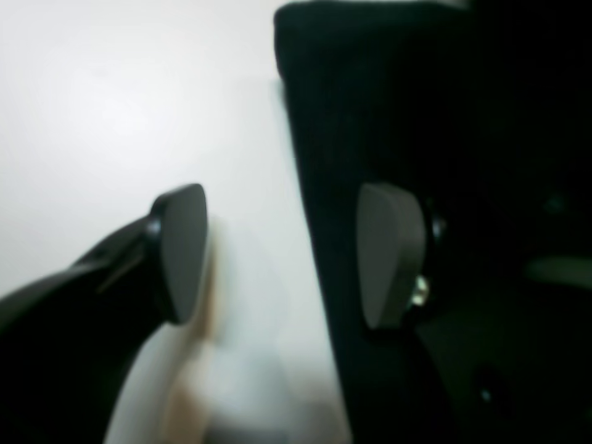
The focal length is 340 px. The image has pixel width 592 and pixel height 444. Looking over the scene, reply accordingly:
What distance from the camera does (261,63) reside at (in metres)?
0.138

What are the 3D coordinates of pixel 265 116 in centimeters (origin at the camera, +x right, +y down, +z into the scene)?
(-1.2, -4.3, 13.6)

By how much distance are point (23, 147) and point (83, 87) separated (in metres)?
0.031

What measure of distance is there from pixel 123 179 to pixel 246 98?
0.191 feet

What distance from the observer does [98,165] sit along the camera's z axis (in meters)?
0.126

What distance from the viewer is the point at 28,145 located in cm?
12.1

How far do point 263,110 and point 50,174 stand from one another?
0.084m

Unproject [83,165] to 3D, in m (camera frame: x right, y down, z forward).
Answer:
(-0.081, -0.021, 0.125)

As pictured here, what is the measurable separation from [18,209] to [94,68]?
0.060 meters

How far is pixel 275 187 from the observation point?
13.4cm

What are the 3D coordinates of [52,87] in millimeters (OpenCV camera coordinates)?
(-92, -51, 123)

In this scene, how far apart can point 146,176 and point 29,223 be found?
0.147 ft

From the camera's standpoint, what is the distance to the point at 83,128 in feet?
0.412

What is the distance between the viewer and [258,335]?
12.9 centimetres

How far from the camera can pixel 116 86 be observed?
0.422 feet

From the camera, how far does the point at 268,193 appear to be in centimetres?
13.4

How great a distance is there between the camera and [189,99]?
0.134 m

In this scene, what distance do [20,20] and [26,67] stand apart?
0.058 feet
